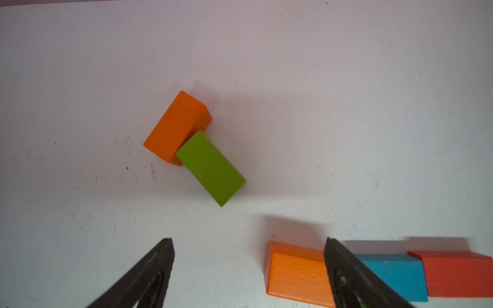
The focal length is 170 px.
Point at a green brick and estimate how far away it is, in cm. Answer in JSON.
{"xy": [219, 177], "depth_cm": 14.7}
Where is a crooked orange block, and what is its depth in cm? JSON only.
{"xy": [187, 118], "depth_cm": 15.8}
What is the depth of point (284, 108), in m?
0.19
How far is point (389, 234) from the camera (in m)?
0.16
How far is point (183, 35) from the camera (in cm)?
21.0
